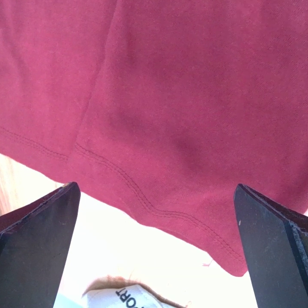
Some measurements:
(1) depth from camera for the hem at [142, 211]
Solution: 23.7 centimetres
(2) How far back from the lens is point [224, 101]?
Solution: 16.1 centimetres
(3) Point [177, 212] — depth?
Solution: 21.6 centimetres
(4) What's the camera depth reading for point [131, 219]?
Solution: 25.7 centimetres
